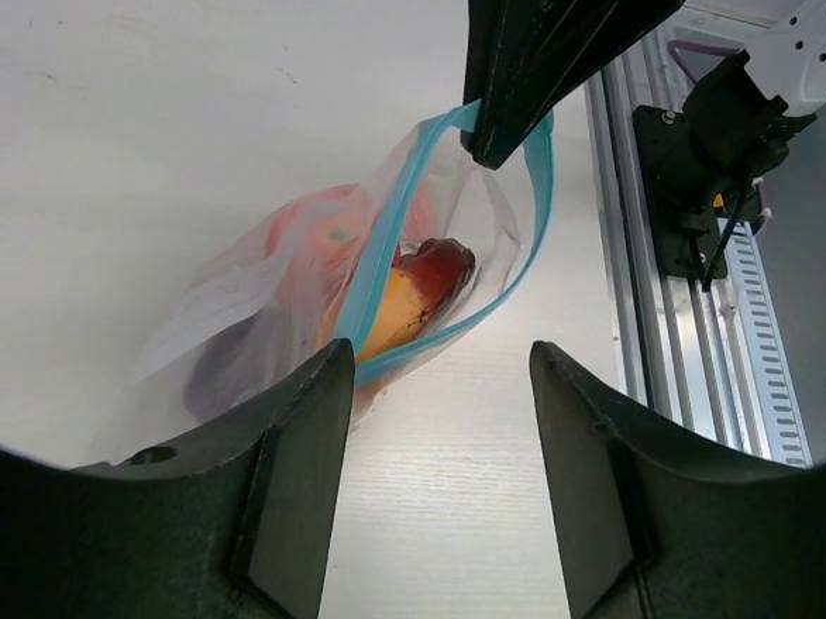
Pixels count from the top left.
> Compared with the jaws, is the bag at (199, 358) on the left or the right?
left
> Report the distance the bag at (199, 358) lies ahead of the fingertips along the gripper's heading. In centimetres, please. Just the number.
12.3
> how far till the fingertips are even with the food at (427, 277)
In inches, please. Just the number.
1.4
